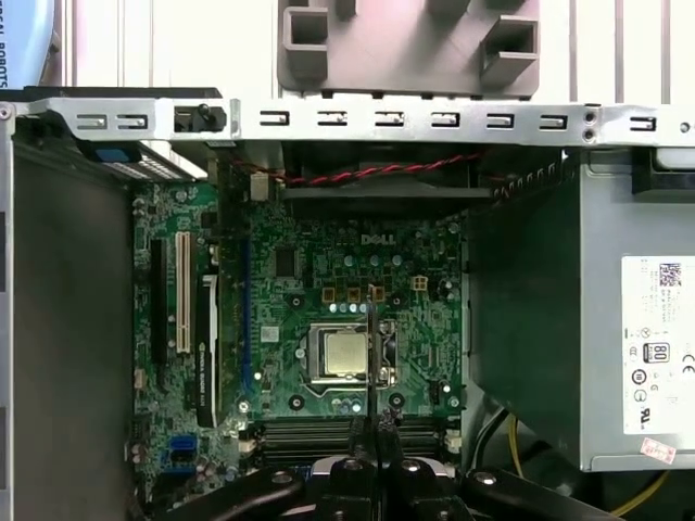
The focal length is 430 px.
Q: Depth of the spot at 648,58 from the viewer?
A: Somewhere near 34.4 cm.
Q: How far away does the spot at 415,229 sit from the point where this was shot?
A: It's 32.5 cm away.
Q: The spot at 140,428 is how far from the camera?
A: It's 31.1 cm away.
Q: what is distance between the spot at 415,229 and the spot at 140,428
A: My estimate is 25.0 cm.
Q: Can you measure the spot at 648,58 to the spot at 226,505?
A: Best guess: 43.0 cm.
